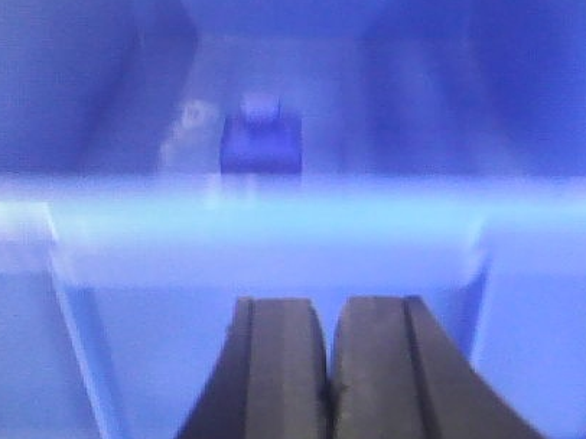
Please report the distance between the lens and the spot at (224, 214). No need to be exact. Answer in a sentence. The camera sees the spot at (224, 214) at a depth of 22 cm.
Please report the distance between the lens and the spot at (583, 306). No need to be exact. Answer in a sentence. The camera sees the spot at (583, 306) at a depth of 25 cm.
Please report the distance between the lens and the spot at (427, 44). No need to be exact. Answer in a sentence. The camera sees the spot at (427, 44) at a depth of 64 cm.
Please report the distance between the lens and the spot at (59, 386). No need to be exact. Answer in a sentence. The camera sees the spot at (59, 386) at a depth of 28 cm.
Please report the distance between the lens and the spot at (149, 159). No need to be exact. Answer in a sentence. The camera sees the spot at (149, 159) at a depth of 51 cm.
Please report the distance between the lens and the spot at (16, 104). No need to be exact. Answer in a sentence. The camera sees the spot at (16, 104) at a depth of 41 cm.
